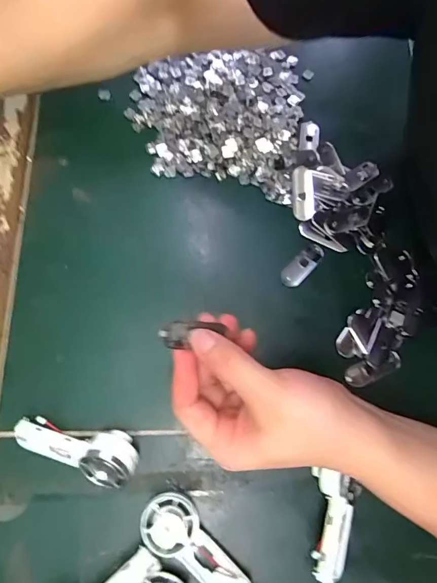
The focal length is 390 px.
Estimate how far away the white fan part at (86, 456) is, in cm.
29.6
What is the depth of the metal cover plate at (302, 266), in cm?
36.4
